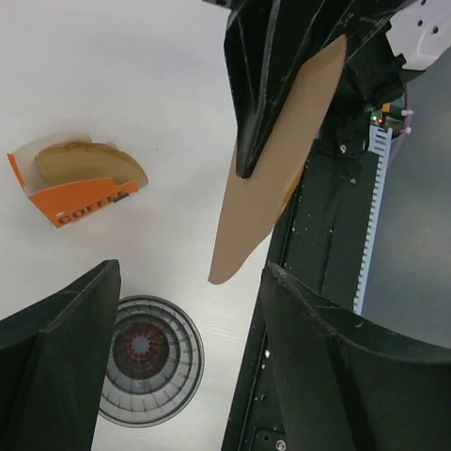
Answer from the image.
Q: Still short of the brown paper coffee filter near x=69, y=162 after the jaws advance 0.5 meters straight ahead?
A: no
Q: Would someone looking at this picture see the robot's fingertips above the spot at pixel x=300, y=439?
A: yes
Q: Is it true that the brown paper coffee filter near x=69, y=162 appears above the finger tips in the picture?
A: yes
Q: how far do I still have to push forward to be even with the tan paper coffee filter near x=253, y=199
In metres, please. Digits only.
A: 0.050
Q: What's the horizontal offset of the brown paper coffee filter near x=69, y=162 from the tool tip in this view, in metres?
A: left by 0.143
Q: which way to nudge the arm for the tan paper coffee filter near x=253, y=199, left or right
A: right
